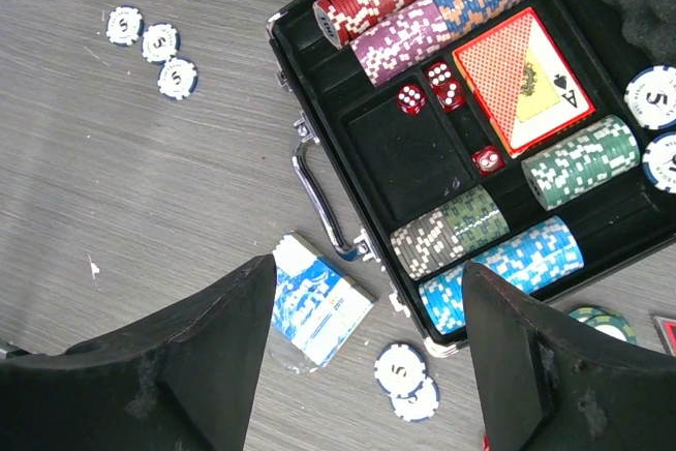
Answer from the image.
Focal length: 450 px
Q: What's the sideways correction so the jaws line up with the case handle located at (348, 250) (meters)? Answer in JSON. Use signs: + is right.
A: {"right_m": -0.018}
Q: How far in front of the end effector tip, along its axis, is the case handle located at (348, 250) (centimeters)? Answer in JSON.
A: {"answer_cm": 12.9}
